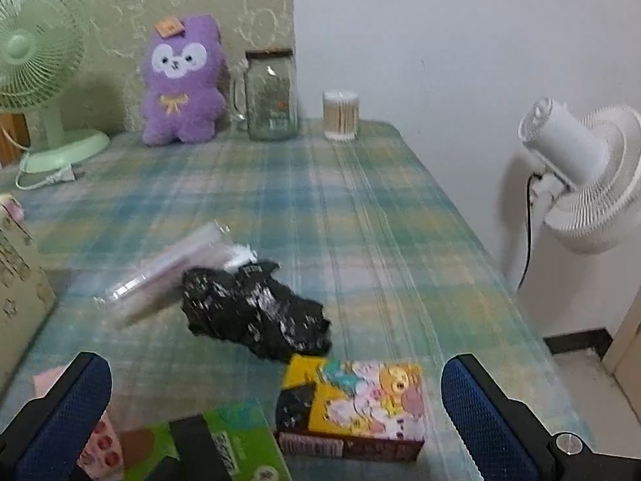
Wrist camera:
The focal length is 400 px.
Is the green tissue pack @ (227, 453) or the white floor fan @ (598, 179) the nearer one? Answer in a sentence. In the comparison between the green tissue pack @ (227, 453) and the white floor fan @ (598, 179), the closer to the camera is the green tissue pack.
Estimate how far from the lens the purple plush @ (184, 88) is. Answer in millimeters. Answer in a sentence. The range from the camera to the purple plush @ (184, 88) is 582 mm.
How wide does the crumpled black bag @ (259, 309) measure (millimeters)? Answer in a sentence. From the image, the width of the crumpled black bag @ (259, 309) is estimated at 60 mm.
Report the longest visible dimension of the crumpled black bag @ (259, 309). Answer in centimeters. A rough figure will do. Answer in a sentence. The true length of the crumpled black bag @ (259, 309), not its pixel size, is 9 cm.
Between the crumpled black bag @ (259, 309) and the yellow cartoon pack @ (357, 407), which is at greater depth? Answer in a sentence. Checking the crumpled black bag @ (259, 309) against the yellow cartoon pack @ (357, 407), the farther from the camera turns out to be the crumpled black bag.
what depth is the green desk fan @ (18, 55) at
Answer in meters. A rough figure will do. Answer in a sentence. From the lens, the green desk fan @ (18, 55) is about 0.44 m away.
